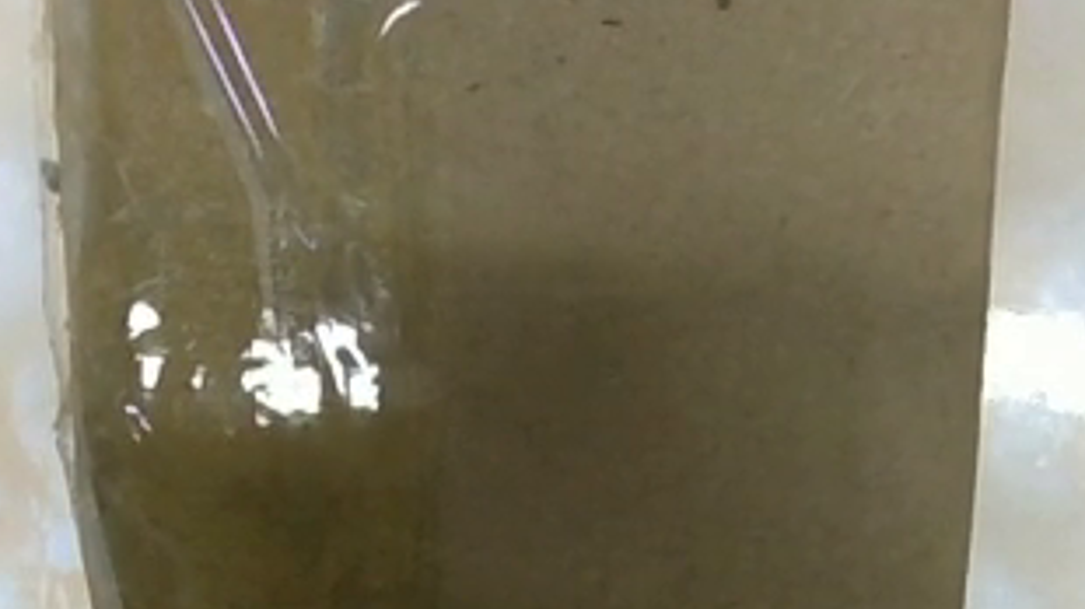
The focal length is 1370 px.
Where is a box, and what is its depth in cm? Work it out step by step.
Location: (519, 428)
Opposite edges: (85, 565), (964, 565)
Apparent size = 964 - 85 = 879 px
Physical size ≈ 5.8 cm
Distance = focal length * physical size / apparent size = 1370 * 5.8 / 879 = 9.0 cm
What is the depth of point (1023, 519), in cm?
19.0
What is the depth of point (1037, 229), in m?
0.182
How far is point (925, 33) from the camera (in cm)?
8.2
